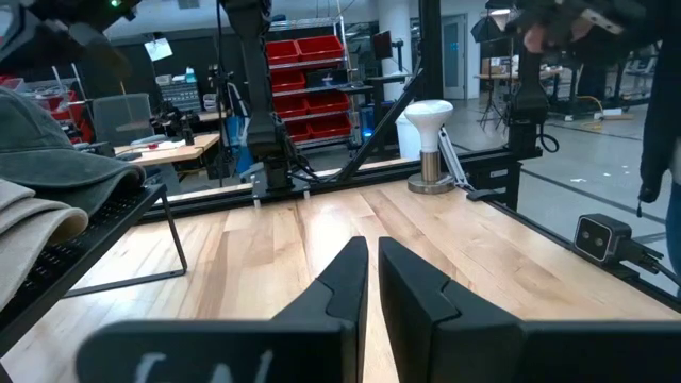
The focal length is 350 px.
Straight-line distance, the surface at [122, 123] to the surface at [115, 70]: 2886 millimeters.
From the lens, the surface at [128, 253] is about 590 millimeters away.
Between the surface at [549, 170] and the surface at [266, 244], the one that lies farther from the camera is the surface at [549, 170].
